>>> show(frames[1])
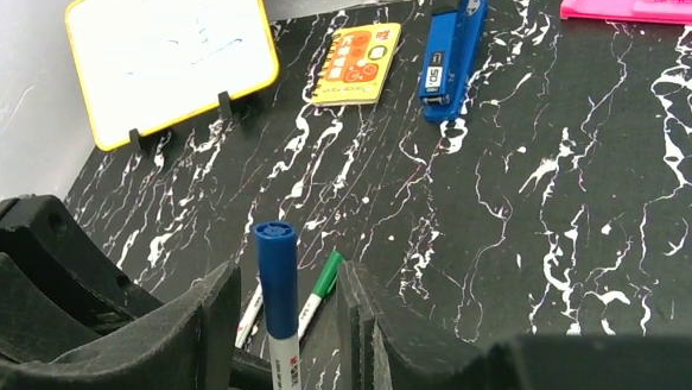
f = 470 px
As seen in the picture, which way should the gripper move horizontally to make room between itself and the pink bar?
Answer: left
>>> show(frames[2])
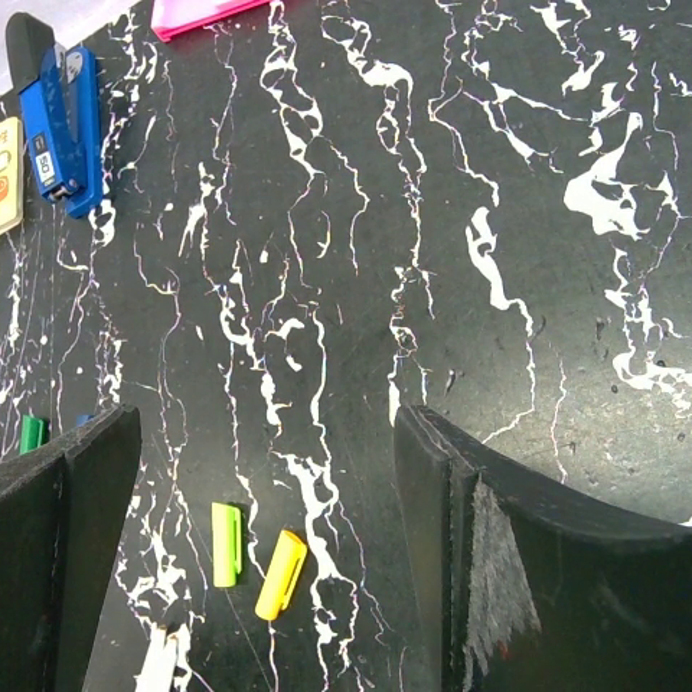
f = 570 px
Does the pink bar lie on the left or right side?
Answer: left
